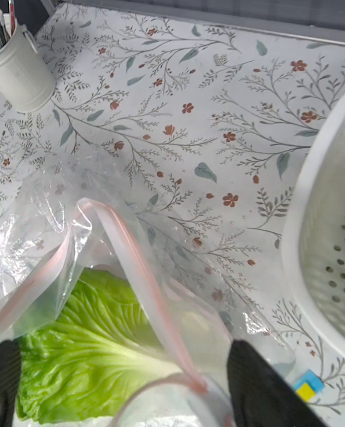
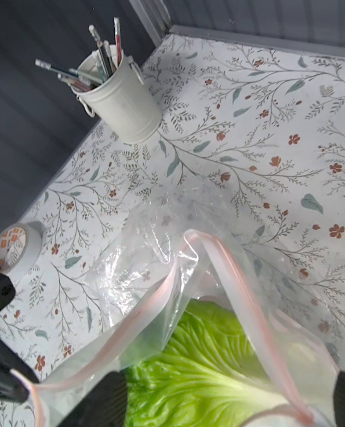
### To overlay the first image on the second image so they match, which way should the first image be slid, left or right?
right

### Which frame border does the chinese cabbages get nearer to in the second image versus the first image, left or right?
right

